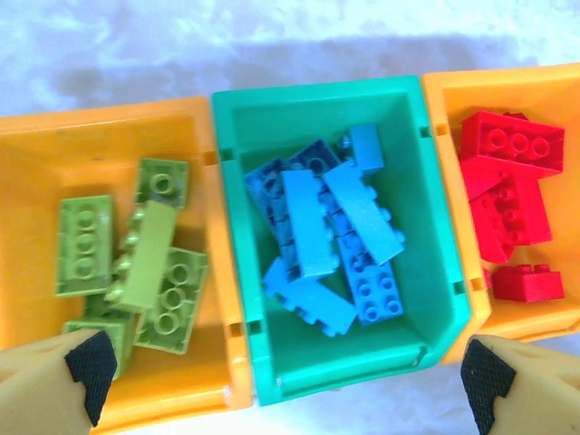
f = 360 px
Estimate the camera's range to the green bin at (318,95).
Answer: about 7.8 inches
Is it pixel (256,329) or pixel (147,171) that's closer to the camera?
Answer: pixel (256,329)
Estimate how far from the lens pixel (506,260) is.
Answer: about 9.7 inches
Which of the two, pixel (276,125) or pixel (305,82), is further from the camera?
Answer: pixel (305,82)
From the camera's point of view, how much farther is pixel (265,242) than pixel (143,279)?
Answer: about 2.1 inches
